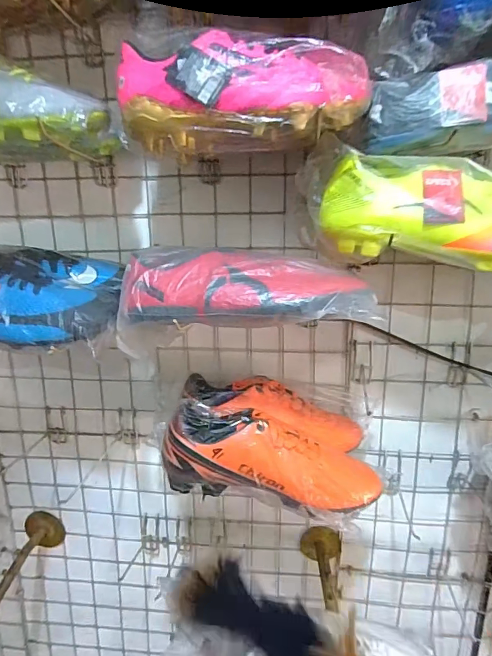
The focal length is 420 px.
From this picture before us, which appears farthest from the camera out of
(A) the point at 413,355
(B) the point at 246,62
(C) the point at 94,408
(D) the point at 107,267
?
(C) the point at 94,408

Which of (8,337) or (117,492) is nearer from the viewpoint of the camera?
(8,337)

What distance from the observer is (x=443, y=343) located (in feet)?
2.038

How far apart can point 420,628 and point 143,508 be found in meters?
0.534

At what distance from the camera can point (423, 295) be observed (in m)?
0.610

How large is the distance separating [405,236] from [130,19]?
0.456 m

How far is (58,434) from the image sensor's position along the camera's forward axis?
0.720 metres

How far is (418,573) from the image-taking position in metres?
0.726

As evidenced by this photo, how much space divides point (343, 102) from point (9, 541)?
2.920 ft

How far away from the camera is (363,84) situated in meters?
0.380

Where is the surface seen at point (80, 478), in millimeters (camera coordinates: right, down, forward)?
(-291, 264, 738)

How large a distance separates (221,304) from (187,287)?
43 mm

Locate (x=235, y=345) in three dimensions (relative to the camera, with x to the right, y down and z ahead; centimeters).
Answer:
(-1.7, 2.7, 65.3)

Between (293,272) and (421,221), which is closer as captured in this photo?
(421,221)

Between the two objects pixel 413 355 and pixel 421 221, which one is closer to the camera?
pixel 421 221

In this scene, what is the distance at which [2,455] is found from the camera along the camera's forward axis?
2.422 feet

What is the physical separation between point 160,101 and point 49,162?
0.939 ft

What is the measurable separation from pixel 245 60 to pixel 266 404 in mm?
397

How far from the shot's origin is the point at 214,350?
65.9 cm

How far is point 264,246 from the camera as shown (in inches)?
24.06

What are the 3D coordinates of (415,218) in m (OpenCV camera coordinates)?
(0.167, -0.108, 0.413)

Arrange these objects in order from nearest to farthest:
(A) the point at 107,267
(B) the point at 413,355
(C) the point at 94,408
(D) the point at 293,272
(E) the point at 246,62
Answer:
(E) the point at 246,62 → (D) the point at 293,272 → (A) the point at 107,267 → (B) the point at 413,355 → (C) the point at 94,408

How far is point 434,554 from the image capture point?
2.331 ft
